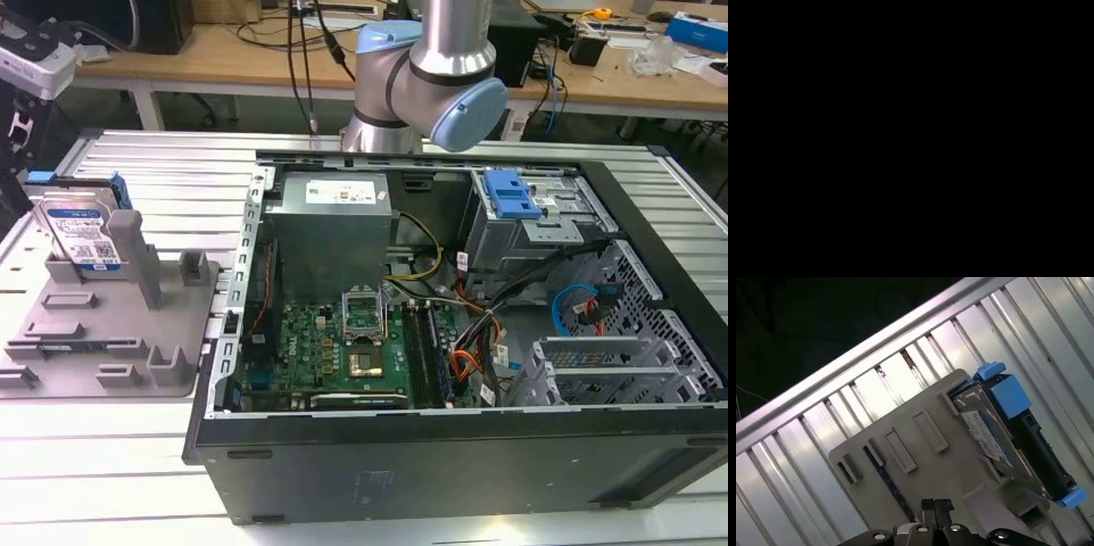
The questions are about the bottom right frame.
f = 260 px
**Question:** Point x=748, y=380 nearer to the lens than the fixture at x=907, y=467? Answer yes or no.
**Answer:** No.

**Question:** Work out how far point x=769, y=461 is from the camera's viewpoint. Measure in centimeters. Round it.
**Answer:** 34

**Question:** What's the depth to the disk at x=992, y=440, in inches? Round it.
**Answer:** 9

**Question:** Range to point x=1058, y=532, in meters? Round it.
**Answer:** 0.34

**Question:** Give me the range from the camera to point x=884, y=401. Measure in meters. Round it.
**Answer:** 0.35

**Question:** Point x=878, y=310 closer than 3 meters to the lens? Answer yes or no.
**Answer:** Yes.

